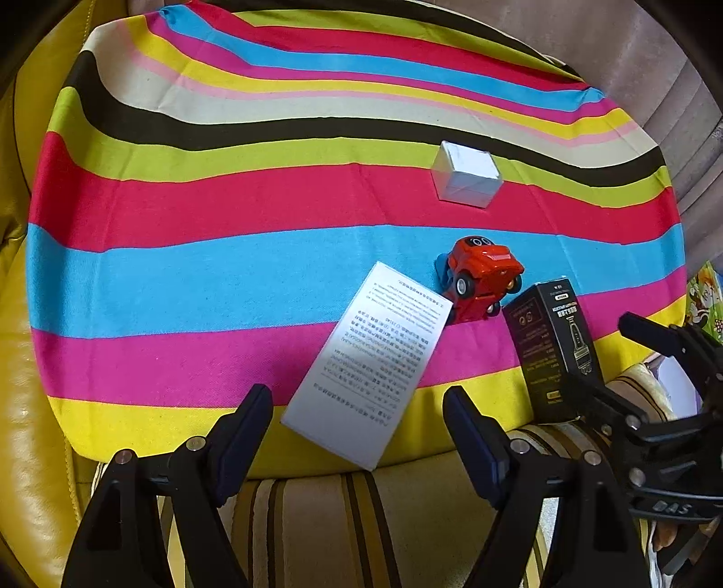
Which is nearer to us in this shot, the striped cloth at (x=180, y=271) or the red toy car at (x=481, y=278)?
Answer: the red toy car
For this image, is the camera closer to the spot at (x=545, y=426) or not, when compared with the small white cube box at (x=465, y=174)?
Answer: yep
ok so the spot at (x=239, y=191) and the spot at (x=583, y=380), which one is further away from the camera in this shot
Answer: the spot at (x=239, y=191)
